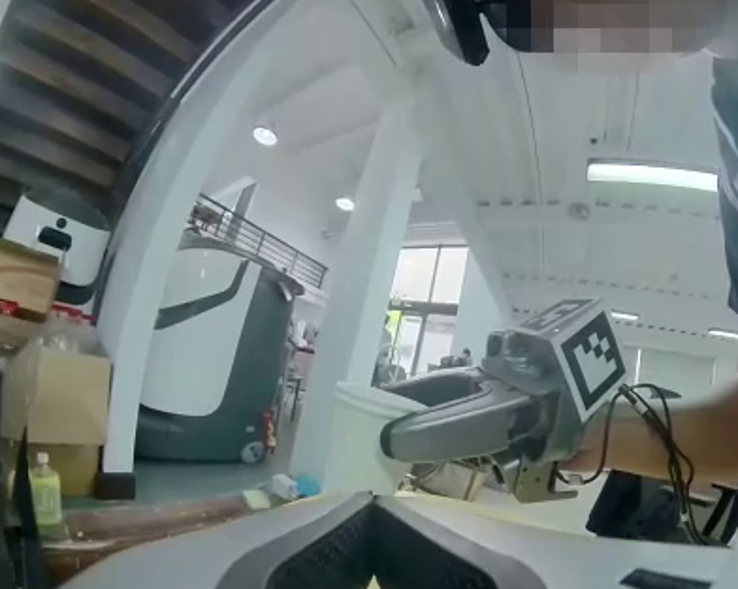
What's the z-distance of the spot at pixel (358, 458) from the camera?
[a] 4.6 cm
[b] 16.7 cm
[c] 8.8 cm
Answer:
[b]
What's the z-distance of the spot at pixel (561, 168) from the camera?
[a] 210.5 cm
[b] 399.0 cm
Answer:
[a]
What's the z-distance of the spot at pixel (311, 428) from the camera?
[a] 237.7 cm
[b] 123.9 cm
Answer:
[b]
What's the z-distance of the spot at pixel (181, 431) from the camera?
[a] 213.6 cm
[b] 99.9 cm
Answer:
[b]
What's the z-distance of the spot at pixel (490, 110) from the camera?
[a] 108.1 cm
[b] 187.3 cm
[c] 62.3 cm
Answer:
[b]
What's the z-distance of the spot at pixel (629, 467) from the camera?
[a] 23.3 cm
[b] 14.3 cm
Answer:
[b]
